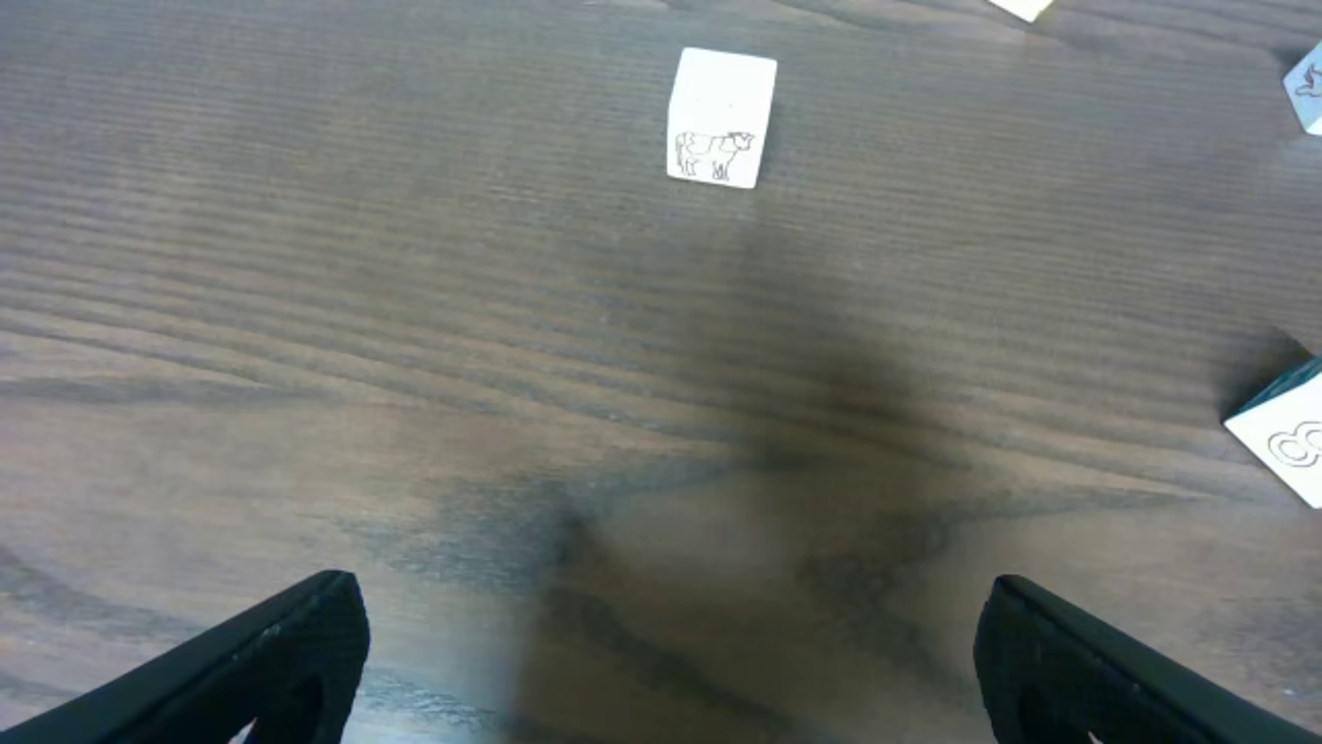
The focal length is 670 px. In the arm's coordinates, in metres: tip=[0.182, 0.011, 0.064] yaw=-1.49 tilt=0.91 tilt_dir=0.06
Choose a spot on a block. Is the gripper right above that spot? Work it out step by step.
Block: at (717, 120)
Where the gripper would land: (652, 649)
Error right in the image ≈ 0.018 m
Error up in the image ≈ 0.149 m
Image right, in the arm's axes = (cos(yaw), sin(yaw)) = (cos(-1.49), sin(-1.49)) = (0.081, -0.997)
Image up, in the arm's axes = (-sin(yaw), cos(yaw)) = (0.997, 0.081)
Move = error right × image right + error up × image up = 0.018 × (0.081, -0.997) + 0.149 × (0.997, 0.081) = (0.150, -0.006) m
Target = tip + move = (0.182, 0.011) + (0.150, -0.006) = (0.332, 0.005) m
Length of the move = √(0.150² + (-0.006)²) = 0.150 m
Lined up (within 0.02 m)? 0.150 ≥ 0.02, so no
